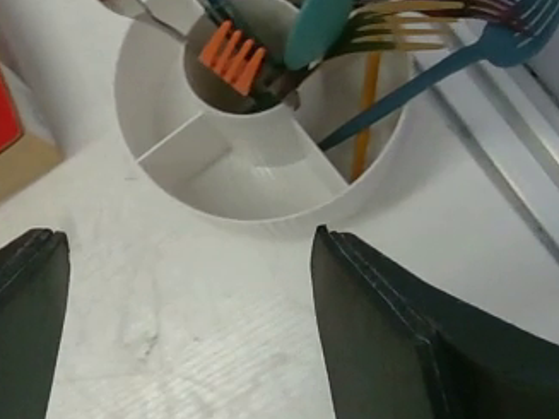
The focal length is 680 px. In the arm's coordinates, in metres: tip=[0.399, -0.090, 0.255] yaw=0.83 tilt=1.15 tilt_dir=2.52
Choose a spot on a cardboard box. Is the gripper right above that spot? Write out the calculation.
Cardboard box: at (19, 161)
Going straight down, the gripper lands at: (300, 293)
Offset right in the image: about -0.163 m
Offset up in the image: about 0.079 m
Image right, in the arm's axes = (cos(yaw), sin(yaw)) = (cos(0.83), sin(0.83)) = (0.675, 0.738)
Image up, in the arm's axes = (-sin(yaw), cos(yaw)) = (-0.738, 0.675)
Move = offset right * image right + offset up * image up = -0.163 * (0.675, 0.738) + 0.079 * (-0.738, 0.675) = (-0.168, -0.067) m
Goal = tip + move = (0.399, -0.090) + (-0.168, -0.067) = (0.231, -0.157) m
Distance to move = sqrt((-0.168)^2 + (-0.067)^2) = 0.181 m
Lined up (within 0.02 m)? 0.181 >= 0.02, so no
